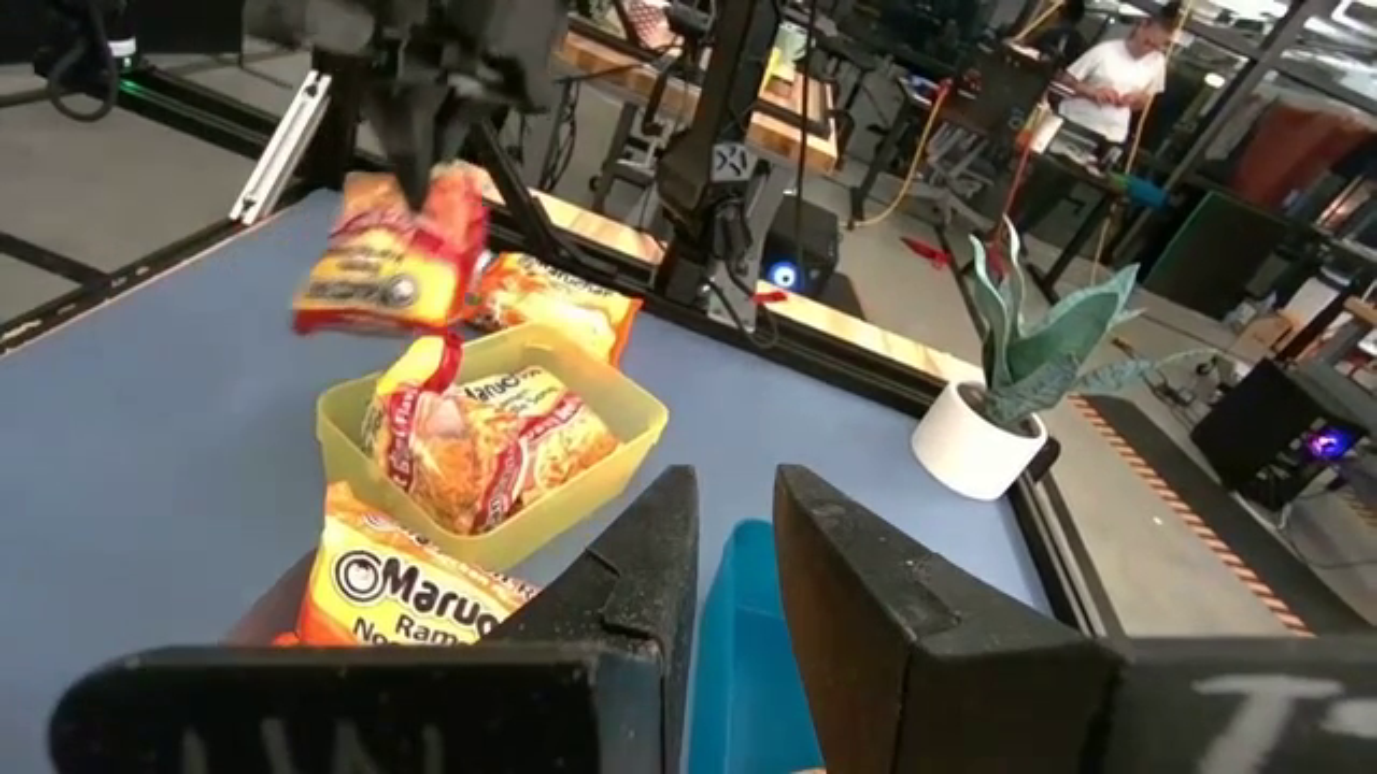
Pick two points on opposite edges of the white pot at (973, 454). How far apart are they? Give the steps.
Real size: about 9.5 cm
Opposite edges: (931, 409), (1021, 473)
Apparent size = sqrt((1021 - 931)^2 + (473 - 409)^2) = 110 px
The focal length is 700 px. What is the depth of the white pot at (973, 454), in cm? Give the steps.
Distance = focal length * real size / apparent size = 700 * 9.5 / 110 = 60.5 cm
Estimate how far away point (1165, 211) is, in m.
4.12
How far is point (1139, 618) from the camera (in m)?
2.05
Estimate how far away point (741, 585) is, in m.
0.44
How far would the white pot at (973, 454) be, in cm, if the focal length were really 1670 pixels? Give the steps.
Distance = focal length * real size / apparent size = 1670 * 9.5 / 110 = 144.2 cm
